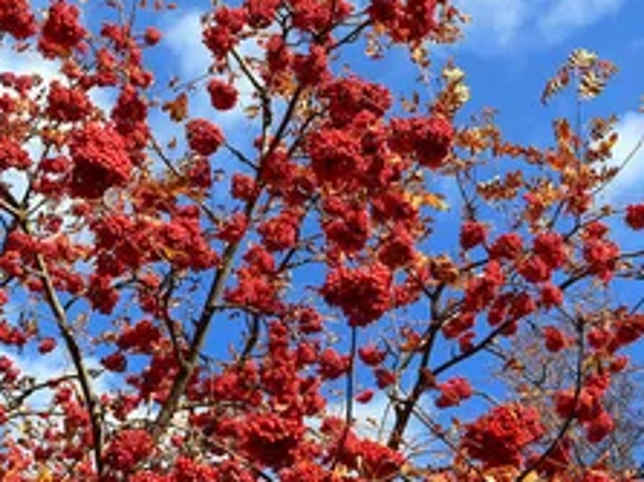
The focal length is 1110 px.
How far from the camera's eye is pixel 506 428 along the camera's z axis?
13.6 ft

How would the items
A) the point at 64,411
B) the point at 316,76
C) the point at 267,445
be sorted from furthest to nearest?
the point at 64,411 → the point at 316,76 → the point at 267,445

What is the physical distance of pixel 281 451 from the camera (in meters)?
4.13

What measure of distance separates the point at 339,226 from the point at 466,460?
3.47 ft

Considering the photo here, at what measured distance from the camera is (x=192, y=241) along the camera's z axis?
4862mm

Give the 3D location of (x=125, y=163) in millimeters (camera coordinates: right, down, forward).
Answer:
(-691, -274, 3873)

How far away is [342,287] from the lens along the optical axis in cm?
414

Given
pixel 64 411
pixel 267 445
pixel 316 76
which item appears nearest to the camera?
pixel 267 445

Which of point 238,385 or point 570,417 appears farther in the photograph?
point 238,385

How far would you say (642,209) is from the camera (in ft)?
19.0

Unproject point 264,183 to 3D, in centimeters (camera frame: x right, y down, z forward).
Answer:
(-27, -27, 515)

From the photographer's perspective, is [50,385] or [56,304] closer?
[56,304]

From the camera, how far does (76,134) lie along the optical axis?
3.96 m

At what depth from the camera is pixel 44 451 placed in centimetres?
576

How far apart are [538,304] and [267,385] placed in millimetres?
1384

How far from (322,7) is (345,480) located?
214cm

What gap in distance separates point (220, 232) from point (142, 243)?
0.88 metres

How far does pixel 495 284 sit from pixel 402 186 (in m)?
0.63

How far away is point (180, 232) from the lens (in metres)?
4.66

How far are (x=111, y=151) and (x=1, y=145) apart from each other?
1147mm

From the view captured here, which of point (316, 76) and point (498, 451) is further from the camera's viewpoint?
point (316, 76)

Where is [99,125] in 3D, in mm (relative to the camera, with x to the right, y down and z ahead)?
(-816, -425, 4016)

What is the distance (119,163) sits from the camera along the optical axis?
3836 millimetres
